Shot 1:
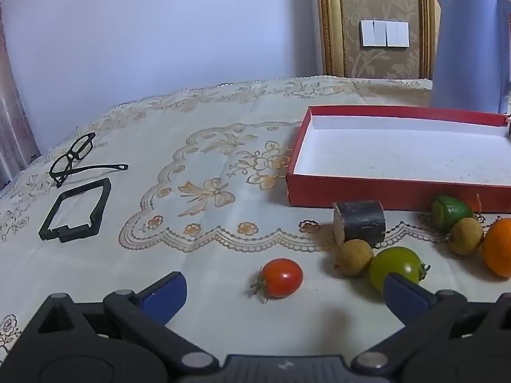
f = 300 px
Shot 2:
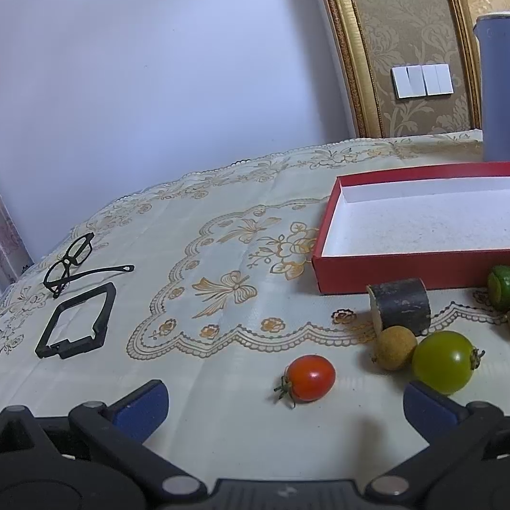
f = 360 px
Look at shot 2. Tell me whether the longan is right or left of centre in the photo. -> Right.
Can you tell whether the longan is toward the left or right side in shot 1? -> Right.
